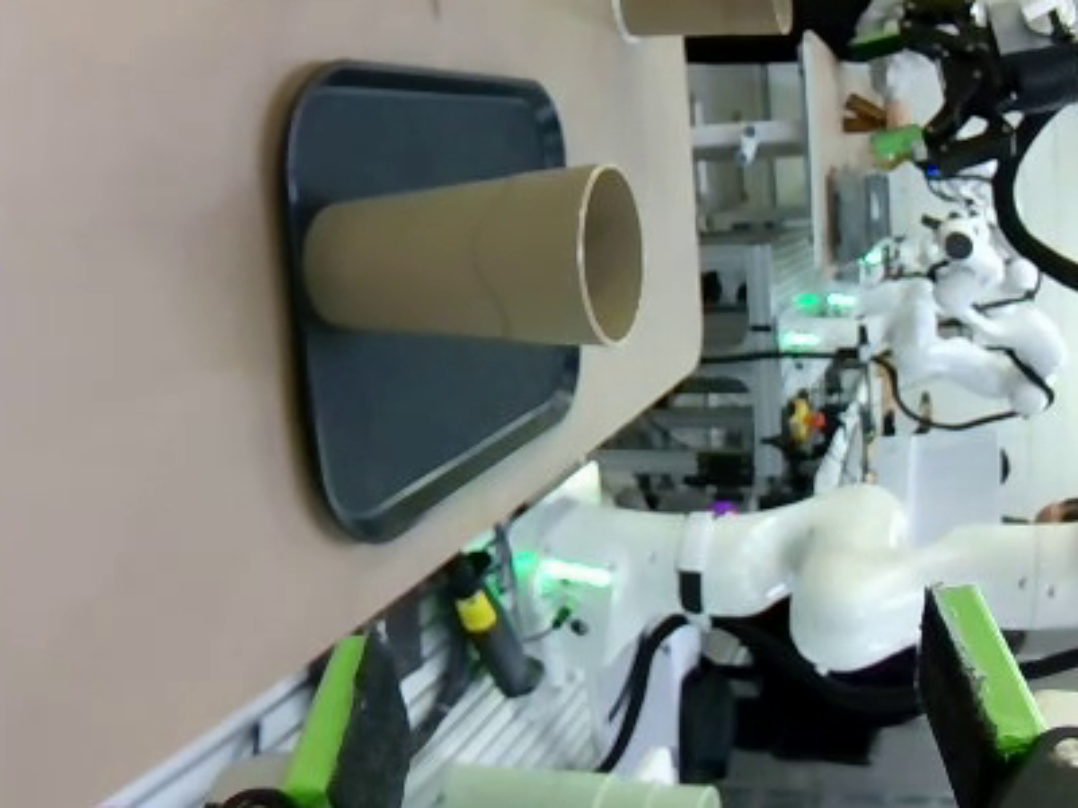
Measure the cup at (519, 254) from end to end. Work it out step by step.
Real size ≈ 17.2 cm
Edges: (303, 254), (640, 254)
Size in pixels = 640 − 303 = 337 px
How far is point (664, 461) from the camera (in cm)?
267.5
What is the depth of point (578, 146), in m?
0.835
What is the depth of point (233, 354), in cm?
43.8
